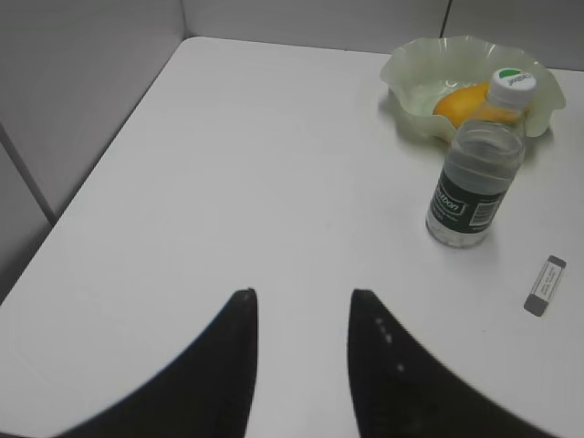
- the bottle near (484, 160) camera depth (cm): 36.5
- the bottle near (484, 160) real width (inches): 2.2
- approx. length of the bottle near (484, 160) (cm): 17.2
